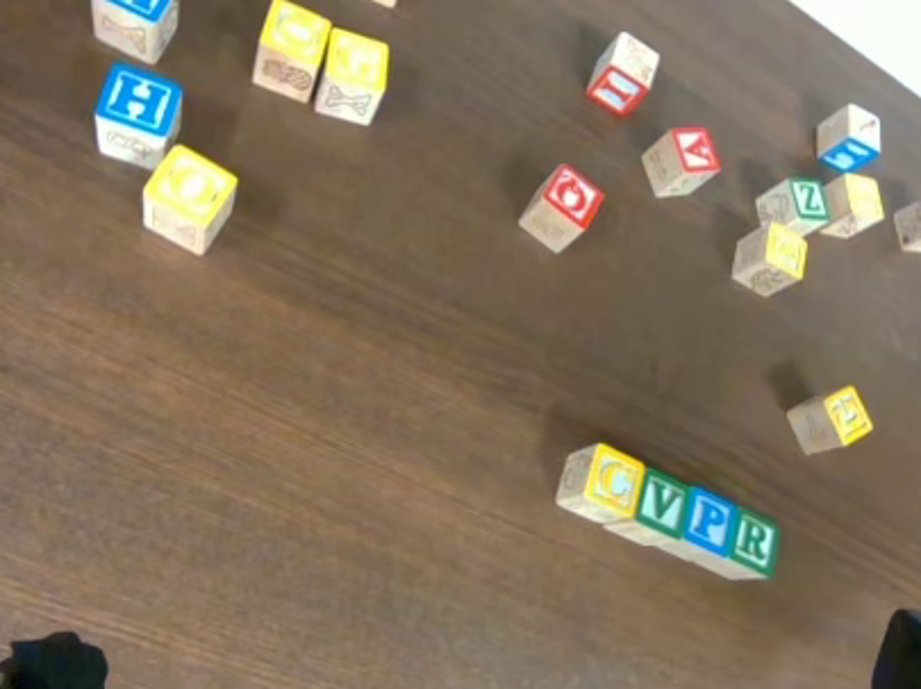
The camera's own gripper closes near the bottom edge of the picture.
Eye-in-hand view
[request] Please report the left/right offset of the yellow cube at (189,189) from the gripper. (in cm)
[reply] Roughly 12.1cm left for the yellow cube at (189,189).
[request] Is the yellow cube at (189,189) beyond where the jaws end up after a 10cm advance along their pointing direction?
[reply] Yes
